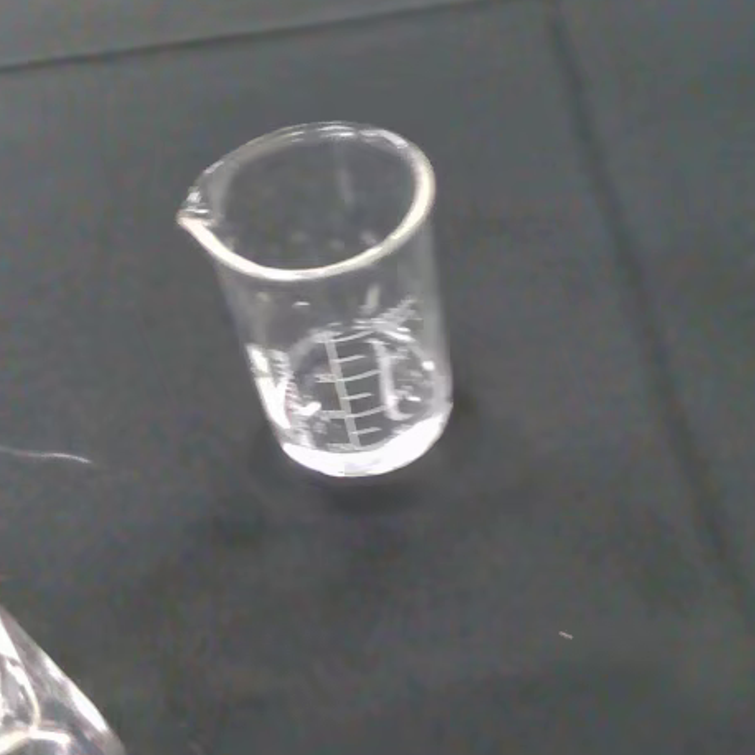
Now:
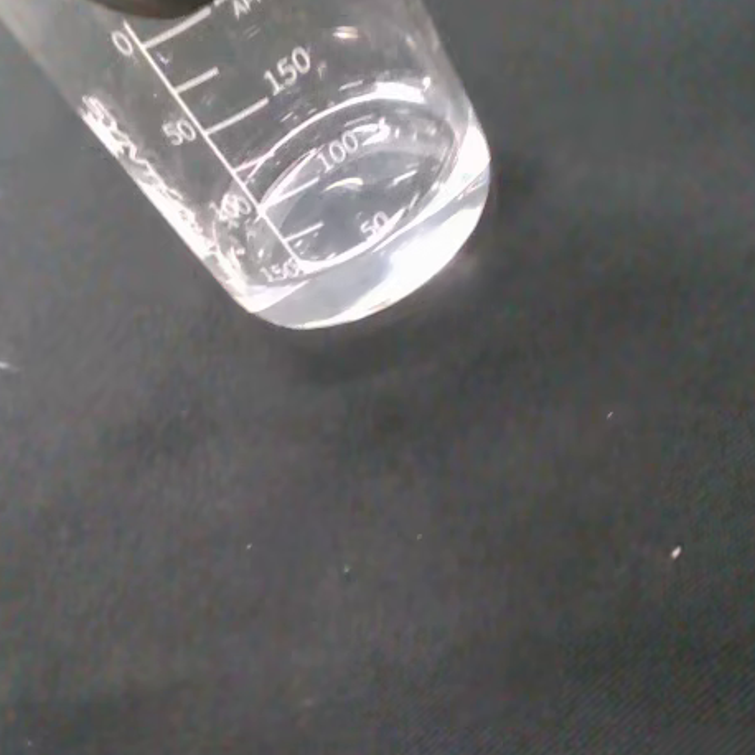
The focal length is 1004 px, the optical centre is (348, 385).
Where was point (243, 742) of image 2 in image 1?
[331, 724]
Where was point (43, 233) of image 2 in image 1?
[92, 356]
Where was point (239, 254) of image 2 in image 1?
[311, 432]
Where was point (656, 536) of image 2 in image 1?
[551, 625]
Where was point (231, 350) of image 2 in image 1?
[277, 480]
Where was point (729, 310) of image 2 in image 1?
[582, 507]
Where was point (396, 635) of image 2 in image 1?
[416, 669]
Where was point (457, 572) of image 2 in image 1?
[447, 636]
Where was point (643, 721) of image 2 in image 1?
[549, 715]
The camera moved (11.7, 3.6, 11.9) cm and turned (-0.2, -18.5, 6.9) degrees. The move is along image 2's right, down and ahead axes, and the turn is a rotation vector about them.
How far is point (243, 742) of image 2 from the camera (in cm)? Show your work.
Match in image 1: (331, 724)
Lens distortion: small
Without the rotation = (331, 724) rotated by (0.2, 18.5, -6.9) degrees = (708, 718)
Parallax in x = 708 - 243 = 465 px
Pixels from centre = 708 - 348 = 360 px
Depth = (focal length · move right - pixels from centre · move ahead) / parallax = (1004 · 11.7 - 360 · 11.9) / 465 = (11746.8 - 4284) / 465 = 7462.8 / 465 = 16.0 cm
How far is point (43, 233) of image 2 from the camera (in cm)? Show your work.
Match in image 1: (92, 356)
Lens distortion: small
Without the rotation = (92, 356) rotated by (0.2, 18.5, -6.9) degrees = (419, 364)
Parallax in x = 419 - 43 = 376 px
Pixels from centre = 419 - 348 = 71 px
Depth = (focal length · move right - pixels from centre · move ahead) / parallax = (1004 · 11.7 - 71 · 11.9) / 376 = (11746.8 - 844.9) / 376 = 10901.9 / 376 = 29.0 cm
